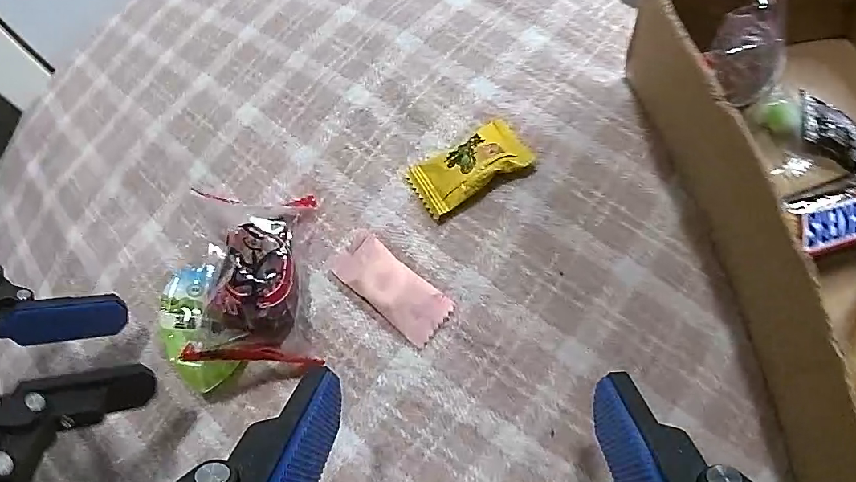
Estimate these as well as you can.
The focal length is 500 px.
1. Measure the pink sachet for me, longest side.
4.8 centimeters
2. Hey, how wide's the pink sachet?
2.0 centimeters
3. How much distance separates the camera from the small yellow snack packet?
19.8 centimeters
